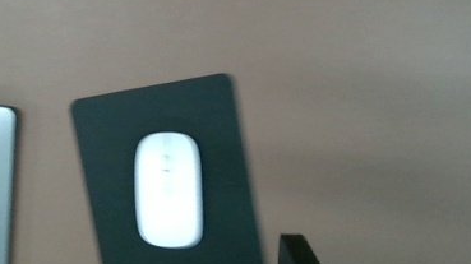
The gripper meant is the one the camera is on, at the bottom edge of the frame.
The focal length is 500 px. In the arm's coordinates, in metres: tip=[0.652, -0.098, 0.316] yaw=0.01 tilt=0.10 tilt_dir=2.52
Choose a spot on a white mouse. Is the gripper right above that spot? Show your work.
White mouse: pixel (166, 157)
Where the gripper would land: (179, 125)
Offset right in the image ~ -0.011 m
Offset up in the image ~ -0.025 m
Image right, in the arm's axes = (cos(yaw), sin(yaw)) = (cos(0.01), sin(0.01)) = (1.000, 0.010)
Image up, in the arm's axes = (-sin(yaw), cos(yaw)) = (-0.010, 1.000)
Move = offset right * image right + offset up * image up = -0.011 * (1.000, 0.010) + (-0.025) * (-0.010, 1.000) = (-0.011, -0.025) m
New position = tip + move = (0.652, -0.098) + (-0.011, -0.025) = (0.641, -0.123) m
Distance to move = sqrt((-0.011)**2 + (-0.025)**2) = 0.027 m
Lined up (within 0.02 m)? 0.027 >= 0.02, so no
